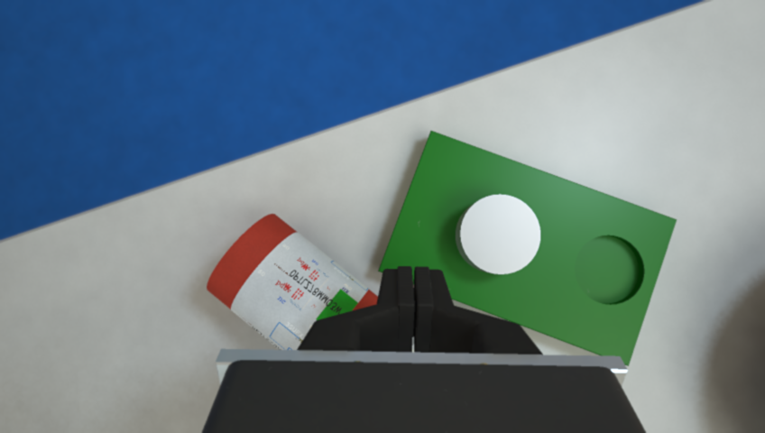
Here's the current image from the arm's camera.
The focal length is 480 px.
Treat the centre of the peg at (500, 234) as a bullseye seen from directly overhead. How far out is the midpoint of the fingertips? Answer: 0.050 meters
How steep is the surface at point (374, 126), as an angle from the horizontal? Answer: 0°
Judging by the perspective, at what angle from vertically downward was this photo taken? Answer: 5°
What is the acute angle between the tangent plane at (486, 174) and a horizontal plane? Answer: 0°
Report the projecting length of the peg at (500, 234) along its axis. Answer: 0.018 meters
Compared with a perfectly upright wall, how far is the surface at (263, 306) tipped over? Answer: 70°
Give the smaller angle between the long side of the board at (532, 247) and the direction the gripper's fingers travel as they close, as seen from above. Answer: 20°
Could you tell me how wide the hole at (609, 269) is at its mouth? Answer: 0.035 meters
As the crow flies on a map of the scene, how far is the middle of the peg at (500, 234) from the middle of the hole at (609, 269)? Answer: 0.061 meters
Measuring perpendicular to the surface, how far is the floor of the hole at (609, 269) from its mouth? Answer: 0.006 meters
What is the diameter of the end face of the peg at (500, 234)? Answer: 0.038 meters
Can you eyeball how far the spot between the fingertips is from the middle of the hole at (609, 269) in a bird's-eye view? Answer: 0.103 meters
